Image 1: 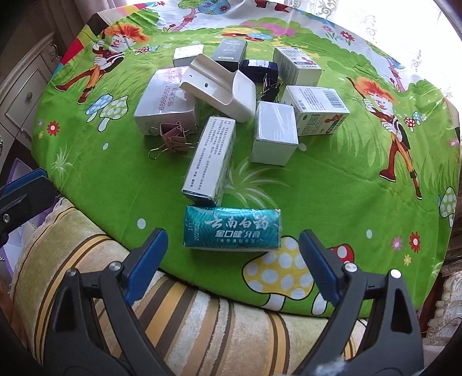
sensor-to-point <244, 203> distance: 6 inches.
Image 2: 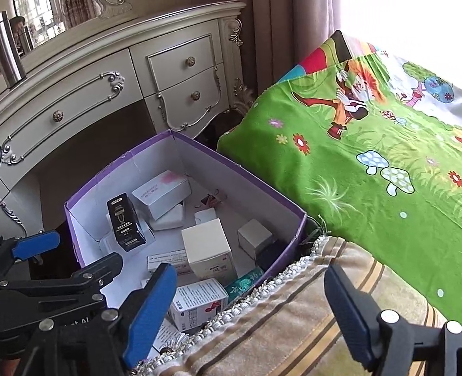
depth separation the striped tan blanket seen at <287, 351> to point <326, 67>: 12 inches.
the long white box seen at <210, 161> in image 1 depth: 5 inches.
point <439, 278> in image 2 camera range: 7 inches.
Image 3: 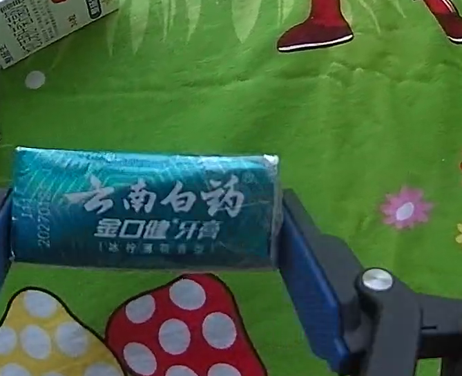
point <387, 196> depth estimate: 7 inches.
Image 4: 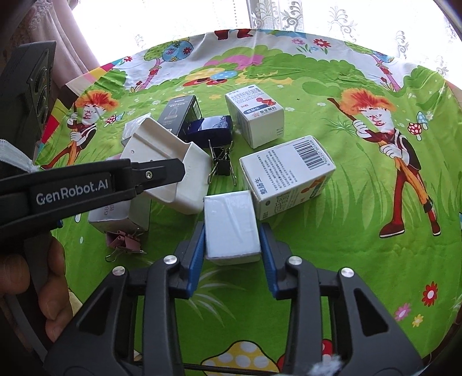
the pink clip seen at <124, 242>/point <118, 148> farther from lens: Point <118, 148>.
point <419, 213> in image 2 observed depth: 10 inches.
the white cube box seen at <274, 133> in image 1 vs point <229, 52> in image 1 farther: Point <229, 52> in image 1.
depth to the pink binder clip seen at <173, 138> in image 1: 6 inches.
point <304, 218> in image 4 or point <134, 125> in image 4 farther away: Point <134, 125> in image 4.
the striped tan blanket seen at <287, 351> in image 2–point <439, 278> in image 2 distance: 8 inches.
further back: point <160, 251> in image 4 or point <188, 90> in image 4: Point <188, 90> in image 4.
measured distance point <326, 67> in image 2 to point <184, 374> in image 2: 20 inches.
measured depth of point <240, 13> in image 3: 7 inches.
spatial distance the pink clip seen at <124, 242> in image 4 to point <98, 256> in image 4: 3 inches.
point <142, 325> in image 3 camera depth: 6 inches.
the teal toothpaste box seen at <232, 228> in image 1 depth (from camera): 5 inches.
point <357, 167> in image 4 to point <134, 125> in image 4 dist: 11 inches.
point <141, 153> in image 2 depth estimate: 16 inches.
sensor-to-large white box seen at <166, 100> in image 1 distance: 6 inches.
